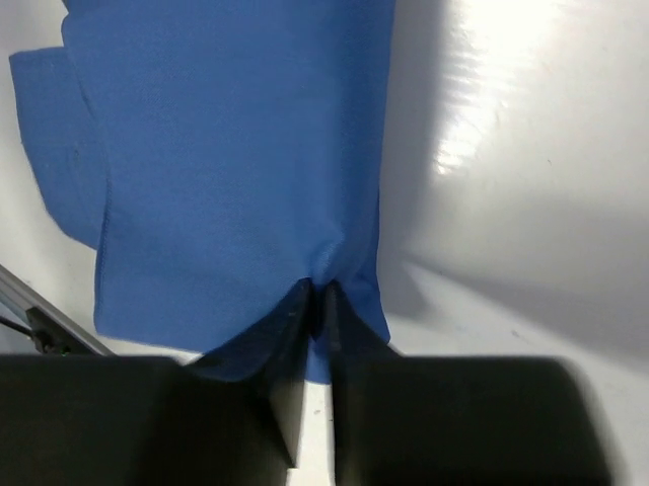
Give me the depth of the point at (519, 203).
The point at (519, 203) sits about 13.2 centimetres away.
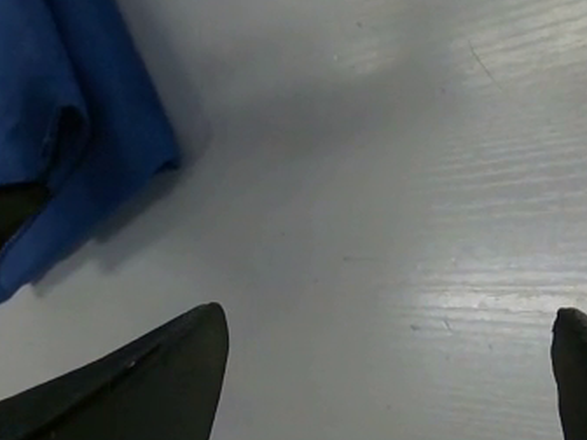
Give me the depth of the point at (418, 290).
The point at (418, 290) sits about 27.1 centimetres away.
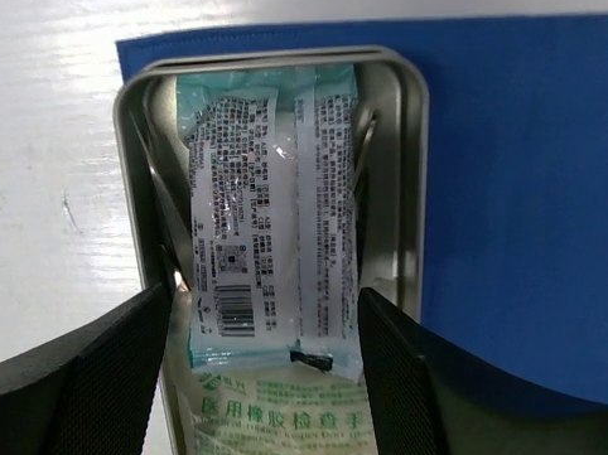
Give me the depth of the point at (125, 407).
The point at (125, 407) sits about 10.8 centimetres away.
